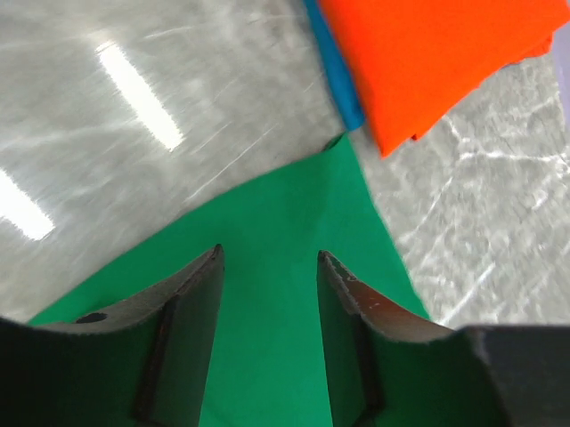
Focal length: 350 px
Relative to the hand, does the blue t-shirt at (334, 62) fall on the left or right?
To reach the blue t-shirt at (334, 62), the hand has to go right.

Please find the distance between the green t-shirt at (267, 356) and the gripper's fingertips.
The distance from the fingertips to the green t-shirt at (267, 356) is 176 millimetres.

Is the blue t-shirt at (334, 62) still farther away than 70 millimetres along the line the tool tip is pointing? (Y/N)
Y

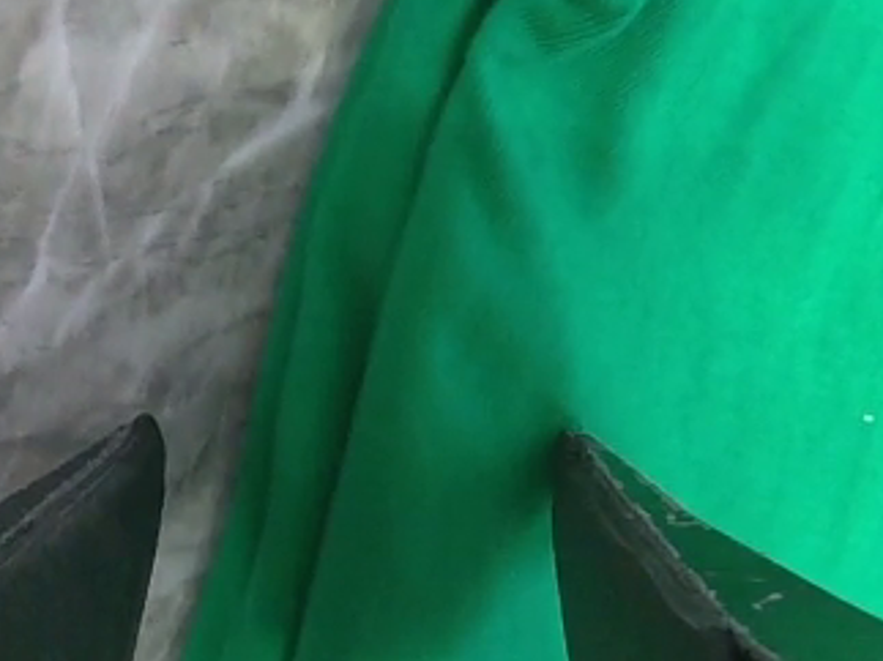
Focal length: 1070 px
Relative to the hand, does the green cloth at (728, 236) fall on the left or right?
To reach the green cloth at (728, 236), the hand has to go right.

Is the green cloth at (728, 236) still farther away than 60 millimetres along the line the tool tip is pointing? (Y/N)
N

